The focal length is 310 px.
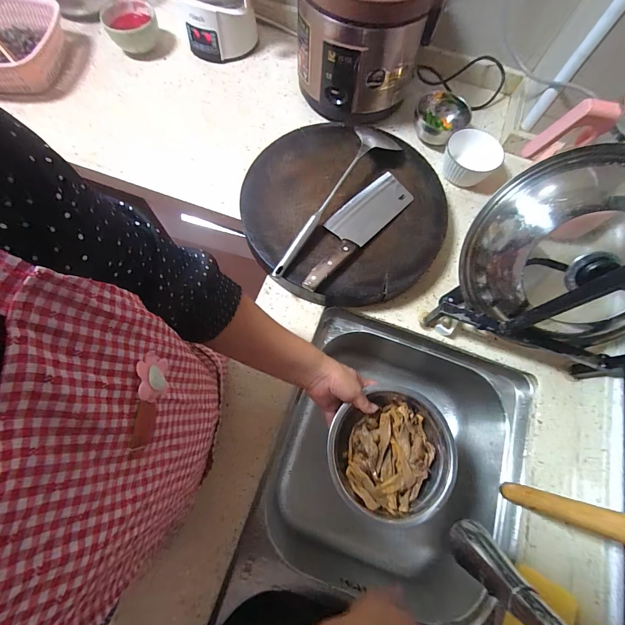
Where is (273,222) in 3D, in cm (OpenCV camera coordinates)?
(-6.9, -16.0, 55.6)

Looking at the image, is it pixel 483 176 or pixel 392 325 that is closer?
pixel 392 325

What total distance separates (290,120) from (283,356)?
559 mm

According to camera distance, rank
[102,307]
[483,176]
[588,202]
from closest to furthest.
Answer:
[102,307], [588,202], [483,176]

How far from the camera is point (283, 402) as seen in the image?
20.03 inches

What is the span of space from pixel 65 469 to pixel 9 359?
0.235ft

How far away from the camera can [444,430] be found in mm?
477

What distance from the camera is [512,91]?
76.6 cm

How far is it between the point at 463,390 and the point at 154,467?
0.60m

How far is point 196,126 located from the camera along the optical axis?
71.1 cm

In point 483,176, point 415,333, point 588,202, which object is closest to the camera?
point 588,202

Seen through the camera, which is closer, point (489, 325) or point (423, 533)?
point (489, 325)

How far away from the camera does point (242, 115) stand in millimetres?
710

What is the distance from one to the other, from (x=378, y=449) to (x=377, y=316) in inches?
8.71

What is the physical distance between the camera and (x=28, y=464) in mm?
166

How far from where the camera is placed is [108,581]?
0.22 metres

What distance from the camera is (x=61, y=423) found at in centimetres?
18.5

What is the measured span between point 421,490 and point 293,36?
101.1 centimetres

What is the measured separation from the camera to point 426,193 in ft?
2.00

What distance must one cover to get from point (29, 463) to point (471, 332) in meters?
0.60

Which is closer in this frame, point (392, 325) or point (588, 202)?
point (588, 202)

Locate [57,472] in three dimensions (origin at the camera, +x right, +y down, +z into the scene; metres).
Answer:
(-0.146, 0.092, 0.179)

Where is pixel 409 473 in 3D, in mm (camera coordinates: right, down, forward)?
(142, 236, 458)
